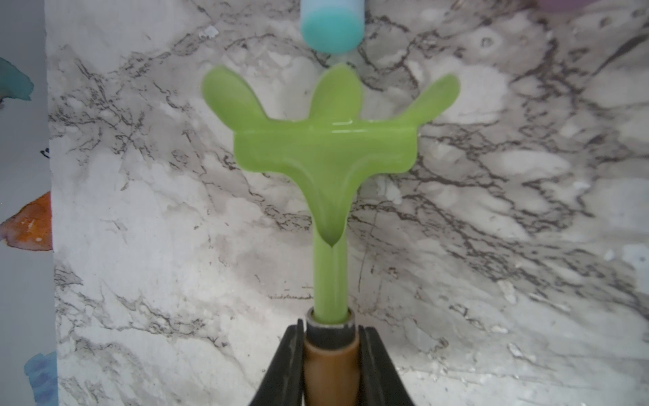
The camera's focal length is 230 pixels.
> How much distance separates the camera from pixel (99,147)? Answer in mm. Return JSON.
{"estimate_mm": 160}
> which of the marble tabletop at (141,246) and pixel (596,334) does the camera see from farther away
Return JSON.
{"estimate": "marble tabletop at (141,246)"}
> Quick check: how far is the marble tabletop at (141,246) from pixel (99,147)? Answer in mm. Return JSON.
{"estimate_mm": 73}
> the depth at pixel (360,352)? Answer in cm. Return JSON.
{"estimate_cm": 7.7}
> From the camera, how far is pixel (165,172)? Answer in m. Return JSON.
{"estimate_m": 0.142}
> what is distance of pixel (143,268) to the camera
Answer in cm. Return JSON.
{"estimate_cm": 15.5}
